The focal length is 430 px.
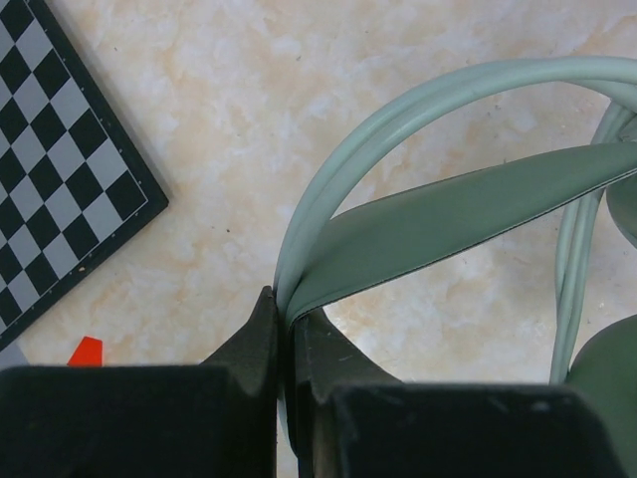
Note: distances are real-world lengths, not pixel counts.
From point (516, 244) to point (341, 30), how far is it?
0.681 ft

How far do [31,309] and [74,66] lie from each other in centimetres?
25.7

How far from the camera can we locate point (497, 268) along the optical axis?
32.3 centimetres

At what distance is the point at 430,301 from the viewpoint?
34.0 cm

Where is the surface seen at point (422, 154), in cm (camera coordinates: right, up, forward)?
(7.7, 6.3, 32.8)

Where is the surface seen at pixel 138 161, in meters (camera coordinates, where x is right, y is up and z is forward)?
(-0.163, 0.070, 0.379)

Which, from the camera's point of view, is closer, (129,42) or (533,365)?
(533,365)

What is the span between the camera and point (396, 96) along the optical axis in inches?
12.89

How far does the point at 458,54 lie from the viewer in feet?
1.026

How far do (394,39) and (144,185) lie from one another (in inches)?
9.57

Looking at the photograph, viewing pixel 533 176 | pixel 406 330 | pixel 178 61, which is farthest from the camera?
pixel 178 61

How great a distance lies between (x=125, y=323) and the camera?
1.410 ft

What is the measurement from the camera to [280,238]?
369 mm

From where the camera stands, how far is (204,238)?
391mm

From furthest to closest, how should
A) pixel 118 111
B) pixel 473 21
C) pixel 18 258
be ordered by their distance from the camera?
pixel 18 258 > pixel 118 111 > pixel 473 21

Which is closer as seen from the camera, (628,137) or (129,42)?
(628,137)

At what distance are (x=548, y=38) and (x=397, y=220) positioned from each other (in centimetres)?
25.3

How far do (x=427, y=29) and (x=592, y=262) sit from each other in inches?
7.91

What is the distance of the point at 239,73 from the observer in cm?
36.2

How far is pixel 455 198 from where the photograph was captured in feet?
0.416

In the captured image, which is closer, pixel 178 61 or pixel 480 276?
pixel 480 276

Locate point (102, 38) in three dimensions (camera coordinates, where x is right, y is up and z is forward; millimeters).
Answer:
(-208, 193, 398)

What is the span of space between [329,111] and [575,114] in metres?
0.171
